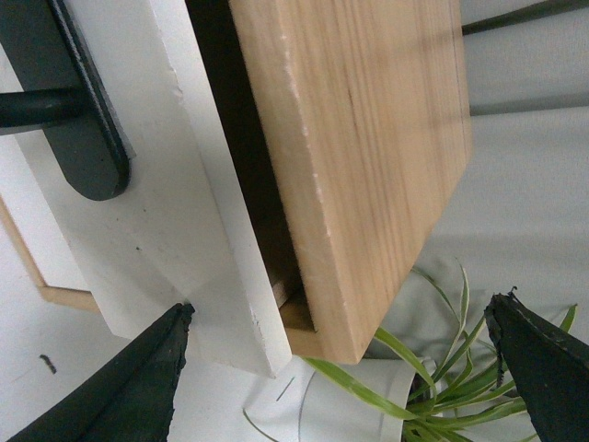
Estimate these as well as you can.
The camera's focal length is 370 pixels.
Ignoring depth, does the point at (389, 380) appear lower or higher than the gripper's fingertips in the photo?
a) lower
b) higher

a) lower

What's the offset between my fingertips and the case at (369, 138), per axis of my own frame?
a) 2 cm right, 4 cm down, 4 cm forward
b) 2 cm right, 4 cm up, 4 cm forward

b) 2 cm right, 4 cm up, 4 cm forward

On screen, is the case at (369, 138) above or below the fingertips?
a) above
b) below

a) above

